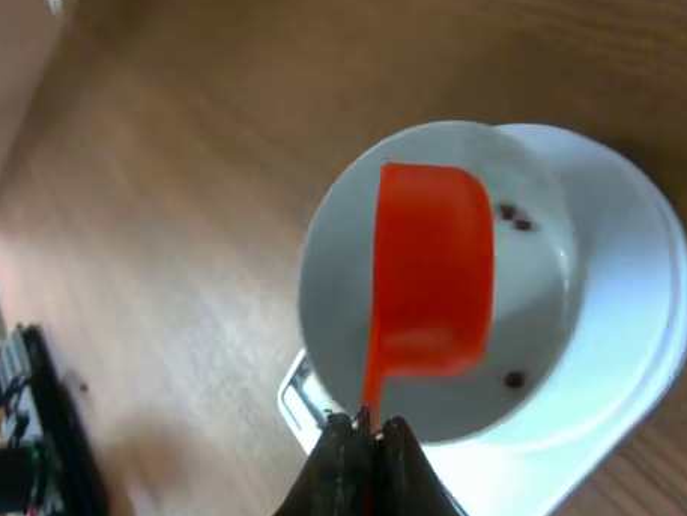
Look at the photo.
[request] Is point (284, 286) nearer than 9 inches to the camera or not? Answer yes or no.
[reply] No
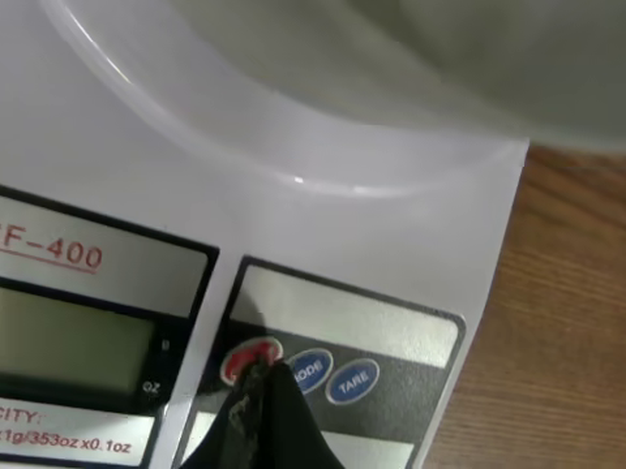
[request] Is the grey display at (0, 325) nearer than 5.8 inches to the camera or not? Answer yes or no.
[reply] Yes
